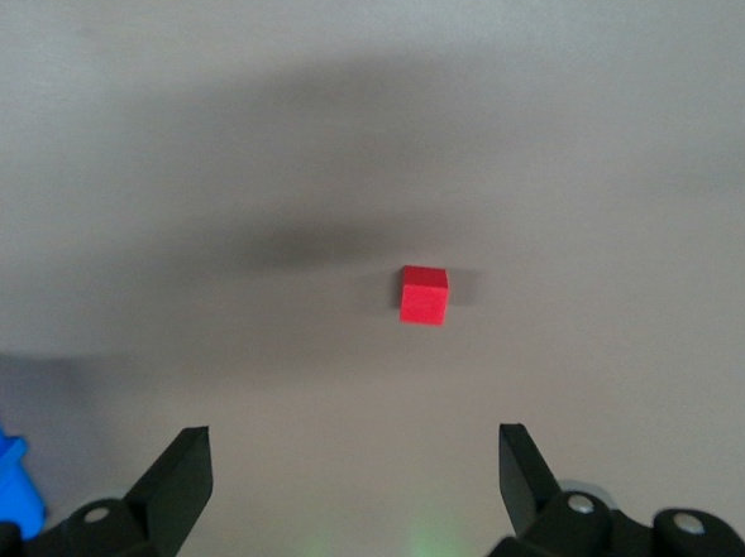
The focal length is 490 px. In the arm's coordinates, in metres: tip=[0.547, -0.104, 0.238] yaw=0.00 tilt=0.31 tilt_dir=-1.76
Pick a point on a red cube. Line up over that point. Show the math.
Red cube: at (425, 291)
Where the gripper would land: (389, 204)
Error right in the picture ≈ 0.029 m
Error up in the picture ≈ -0.062 m
Picture right, in the arm's axes = (cos(yaw), sin(yaw)) = (cos(0.00), sin(0.00)) = (1.000, 0.000)
Picture up, in the arm's axes = (-sin(yaw), cos(yaw)) = (0.000, 1.000)
Move = error right * picture right + error up * picture up = 0.029 * (1.000, 0.000) + (-0.062) * (0.000, 1.000) = (0.029, -0.062) m
Target = tip + move = (0.547, -0.104) + (0.029, -0.062) = (0.576, -0.166) m
Distance to move = sqrt(0.029^2 + (-0.062)^2) = 0.068 m
Lined up before moving (within 0.02 m)? 0.068 >= 0.02, so no
